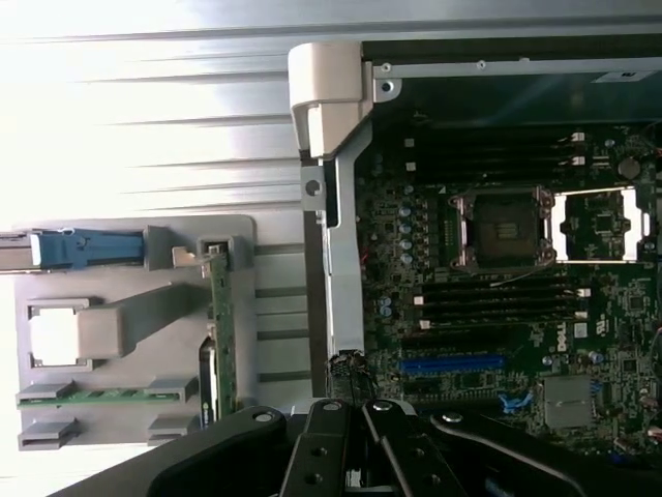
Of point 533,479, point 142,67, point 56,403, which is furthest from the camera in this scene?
point 142,67

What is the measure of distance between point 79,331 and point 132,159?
0.639ft

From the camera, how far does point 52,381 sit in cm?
36.5

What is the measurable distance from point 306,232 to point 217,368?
0.444ft

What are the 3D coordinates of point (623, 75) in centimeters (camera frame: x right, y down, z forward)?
(18.1, -11.0, 24.8)

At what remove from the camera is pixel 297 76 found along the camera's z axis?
0.697 feet

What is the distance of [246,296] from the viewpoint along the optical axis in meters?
0.375

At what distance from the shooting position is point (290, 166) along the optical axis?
0.375 meters

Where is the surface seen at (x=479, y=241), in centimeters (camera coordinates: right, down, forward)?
(13.3, -1.0, 36.2)

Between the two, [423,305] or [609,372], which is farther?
[609,372]

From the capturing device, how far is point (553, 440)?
37.5cm

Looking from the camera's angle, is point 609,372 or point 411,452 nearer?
point 411,452

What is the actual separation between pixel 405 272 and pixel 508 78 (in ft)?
0.601

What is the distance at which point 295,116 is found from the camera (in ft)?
0.758

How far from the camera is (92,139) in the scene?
14.55 inches

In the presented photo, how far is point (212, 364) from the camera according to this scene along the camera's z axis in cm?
29.8

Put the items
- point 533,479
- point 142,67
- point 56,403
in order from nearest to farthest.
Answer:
point 533,479, point 56,403, point 142,67

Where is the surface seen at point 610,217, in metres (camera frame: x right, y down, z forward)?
(0.256, -0.032, 0.368)

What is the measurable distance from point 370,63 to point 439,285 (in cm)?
21.2

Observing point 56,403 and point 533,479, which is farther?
point 56,403

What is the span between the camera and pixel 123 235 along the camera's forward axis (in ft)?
1.000

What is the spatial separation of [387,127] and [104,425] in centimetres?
36.8

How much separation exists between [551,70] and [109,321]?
0.281 metres
